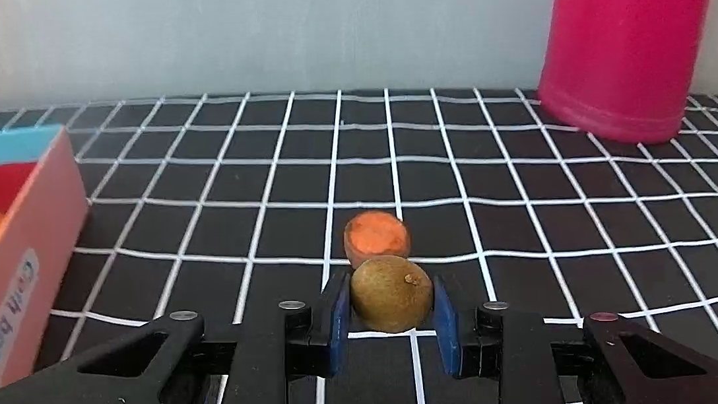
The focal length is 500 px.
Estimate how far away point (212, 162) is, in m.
0.31
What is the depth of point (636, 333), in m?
0.08
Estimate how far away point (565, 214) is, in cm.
28.0
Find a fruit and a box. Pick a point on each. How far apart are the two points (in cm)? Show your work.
Fruit: at (373, 232), depth ~ 22.2 cm
Box: at (28, 259), depth ~ 17.7 cm
Difference across the image ~ 15.7 cm
Depth difference = 22.2 - 17.7 = 4.5 cm
Total distance = sqrt(difference across the image**2 + depth difference**2) = sqrt(15.7**2 + 4.5**2) = 16.3 cm
